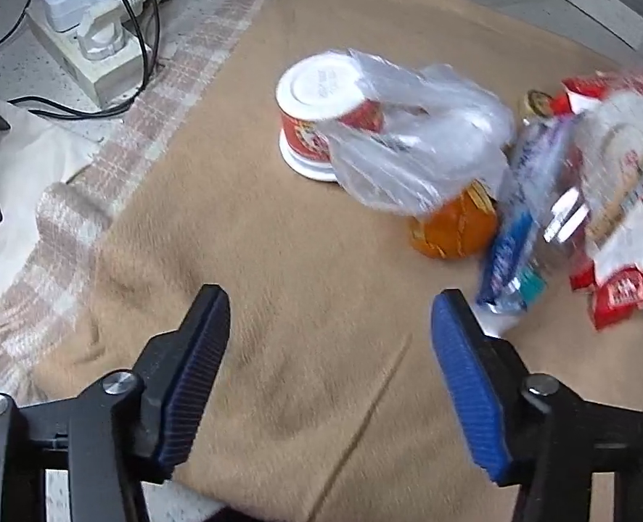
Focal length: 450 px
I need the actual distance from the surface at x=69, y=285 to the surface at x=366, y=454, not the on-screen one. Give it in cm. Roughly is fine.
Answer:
Roughly 18 centimetres.
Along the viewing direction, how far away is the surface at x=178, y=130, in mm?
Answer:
Roughly 284 millimetres from the viewpoint.
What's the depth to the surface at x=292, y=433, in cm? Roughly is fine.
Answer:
I'd say 20 centimetres.
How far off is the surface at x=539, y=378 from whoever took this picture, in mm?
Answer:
It's about 80 millimetres away.
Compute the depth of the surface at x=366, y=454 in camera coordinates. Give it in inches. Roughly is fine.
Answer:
Roughly 8 inches from the viewpoint.
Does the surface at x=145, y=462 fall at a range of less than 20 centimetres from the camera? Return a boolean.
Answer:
True
